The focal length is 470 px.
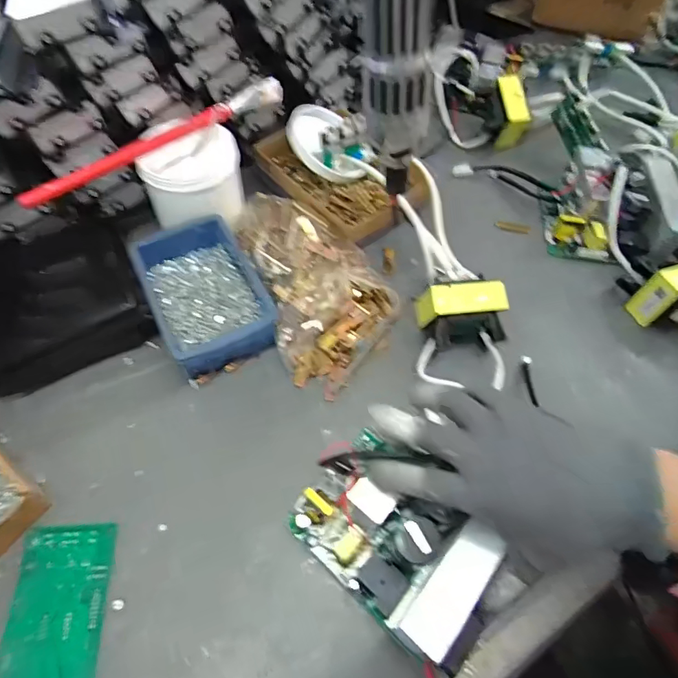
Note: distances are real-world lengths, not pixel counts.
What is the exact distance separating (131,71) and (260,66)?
0.135m

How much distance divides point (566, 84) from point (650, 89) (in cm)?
10.3

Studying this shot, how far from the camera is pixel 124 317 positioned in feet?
1.366

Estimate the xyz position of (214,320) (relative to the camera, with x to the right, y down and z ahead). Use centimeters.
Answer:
(-11.4, -1.9, 42.5)

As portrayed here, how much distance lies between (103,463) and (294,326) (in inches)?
7.52

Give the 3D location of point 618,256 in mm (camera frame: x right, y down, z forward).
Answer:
(271, -82, 472)

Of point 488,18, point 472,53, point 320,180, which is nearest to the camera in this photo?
point 320,180

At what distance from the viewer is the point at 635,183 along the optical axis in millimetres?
489

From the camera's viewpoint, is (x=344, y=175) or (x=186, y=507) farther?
(x=344, y=175)

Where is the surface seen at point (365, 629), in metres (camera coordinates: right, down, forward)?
(0.016, 0.190, 0.335)

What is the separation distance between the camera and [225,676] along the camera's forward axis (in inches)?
12.56

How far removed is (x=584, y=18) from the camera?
734 millimetres

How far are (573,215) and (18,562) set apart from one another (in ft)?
1.924

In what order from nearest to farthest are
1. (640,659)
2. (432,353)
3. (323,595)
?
(323,595)
(432,353)
(640,659)

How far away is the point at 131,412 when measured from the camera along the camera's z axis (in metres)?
0.402

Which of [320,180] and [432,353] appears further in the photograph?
[320,180]

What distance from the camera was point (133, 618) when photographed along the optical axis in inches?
12.98

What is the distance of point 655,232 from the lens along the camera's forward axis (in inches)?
19.35

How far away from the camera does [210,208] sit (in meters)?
0.471

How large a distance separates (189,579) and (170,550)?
0.97 inches

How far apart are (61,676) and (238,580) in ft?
0.392

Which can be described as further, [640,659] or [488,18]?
[640,659]

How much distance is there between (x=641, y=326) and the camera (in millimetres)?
471
